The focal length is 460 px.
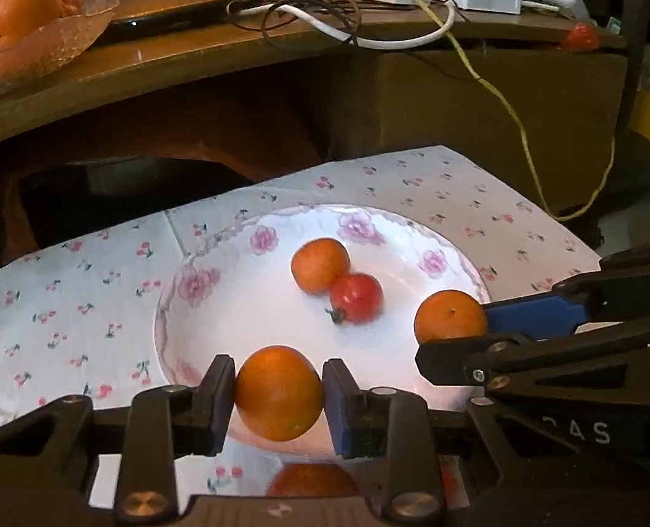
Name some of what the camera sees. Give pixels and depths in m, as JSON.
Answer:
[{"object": "wooden shelf", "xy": [214, 54], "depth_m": 0.310}, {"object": "white floral plate", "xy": [214, 288], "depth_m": 0.276}, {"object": "red tomato", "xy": [357, 298], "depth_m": 0.254}, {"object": "small orange", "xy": [277, 394], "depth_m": 0.139}]

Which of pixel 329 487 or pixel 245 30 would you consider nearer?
pixel 329 487

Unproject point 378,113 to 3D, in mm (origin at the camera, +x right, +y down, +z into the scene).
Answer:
(54, -145, 428)

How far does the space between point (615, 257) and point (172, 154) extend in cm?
34.4

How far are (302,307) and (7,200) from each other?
11.02 inches

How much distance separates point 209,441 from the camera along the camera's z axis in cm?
10.1

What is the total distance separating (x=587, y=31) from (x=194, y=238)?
20.00 inches

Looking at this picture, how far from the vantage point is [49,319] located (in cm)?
27.4

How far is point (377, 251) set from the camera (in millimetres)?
301

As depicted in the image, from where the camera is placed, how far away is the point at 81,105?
282 mm

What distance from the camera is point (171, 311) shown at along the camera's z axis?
0.802 ft

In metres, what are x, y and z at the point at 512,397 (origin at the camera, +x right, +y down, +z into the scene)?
(0.048, 0.033, 0.106)

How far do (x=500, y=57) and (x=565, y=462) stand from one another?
18.38 inches

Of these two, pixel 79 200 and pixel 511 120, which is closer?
pixel 79 200

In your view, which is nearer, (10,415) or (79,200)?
(10,415)

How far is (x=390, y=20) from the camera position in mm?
386

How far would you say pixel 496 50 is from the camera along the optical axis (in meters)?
0.43

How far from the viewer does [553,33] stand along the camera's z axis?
0.46 m
